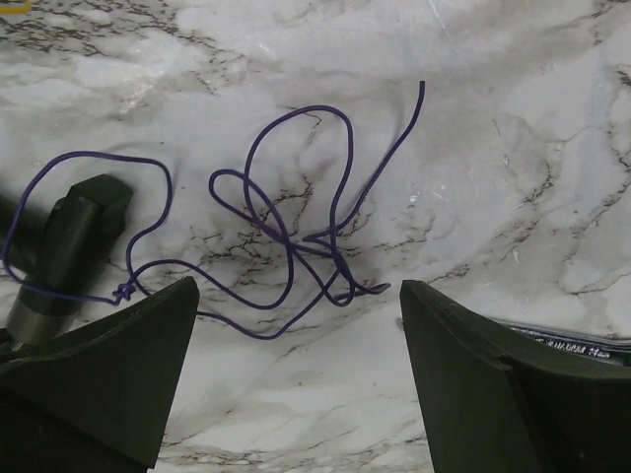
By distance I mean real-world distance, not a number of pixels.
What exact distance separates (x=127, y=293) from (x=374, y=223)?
0.382 ft

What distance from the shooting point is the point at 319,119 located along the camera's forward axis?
15.1 cm

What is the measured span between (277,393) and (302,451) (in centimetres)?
4.5

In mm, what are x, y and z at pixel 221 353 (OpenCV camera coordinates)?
(-48, 56, 191)

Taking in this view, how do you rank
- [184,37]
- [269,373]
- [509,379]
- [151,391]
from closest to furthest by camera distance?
1. [509,379]
2. [151,391]
3. [184,37]
4. [269,373]

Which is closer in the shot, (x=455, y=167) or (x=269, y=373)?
(x=455, y=167)

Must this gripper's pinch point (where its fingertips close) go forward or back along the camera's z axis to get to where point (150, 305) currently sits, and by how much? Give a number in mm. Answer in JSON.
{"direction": "back", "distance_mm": 37}

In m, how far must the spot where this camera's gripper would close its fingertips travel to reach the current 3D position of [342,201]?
0.042

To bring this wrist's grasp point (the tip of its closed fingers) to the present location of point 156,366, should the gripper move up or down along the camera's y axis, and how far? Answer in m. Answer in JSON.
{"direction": "down", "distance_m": 0.018}

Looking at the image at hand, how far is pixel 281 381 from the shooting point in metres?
0.199

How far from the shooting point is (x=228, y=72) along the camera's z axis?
0.470 feet

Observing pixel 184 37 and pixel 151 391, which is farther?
pixel 184 37

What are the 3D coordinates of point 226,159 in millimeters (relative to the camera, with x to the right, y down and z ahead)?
(-37, -33, 155)

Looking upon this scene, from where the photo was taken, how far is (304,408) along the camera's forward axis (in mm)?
207

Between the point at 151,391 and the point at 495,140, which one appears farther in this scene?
the point at 495,140

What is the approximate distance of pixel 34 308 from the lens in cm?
15.2

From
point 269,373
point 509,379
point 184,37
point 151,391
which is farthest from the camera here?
point 269,373

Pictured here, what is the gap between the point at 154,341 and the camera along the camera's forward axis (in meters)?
0.111

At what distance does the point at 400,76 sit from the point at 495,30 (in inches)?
1.49

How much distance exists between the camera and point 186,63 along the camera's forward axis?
0.142m

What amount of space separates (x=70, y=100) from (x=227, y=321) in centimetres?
11.2

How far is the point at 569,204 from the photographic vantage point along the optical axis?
168mm

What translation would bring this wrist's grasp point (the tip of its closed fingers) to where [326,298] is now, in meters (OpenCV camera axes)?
(0.010, 0.008, 0.032)

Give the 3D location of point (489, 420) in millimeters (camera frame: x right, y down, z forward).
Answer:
(36, 38, 80)

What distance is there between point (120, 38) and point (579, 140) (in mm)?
183

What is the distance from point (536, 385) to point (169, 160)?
0.473ft

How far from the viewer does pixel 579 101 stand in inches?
5.98
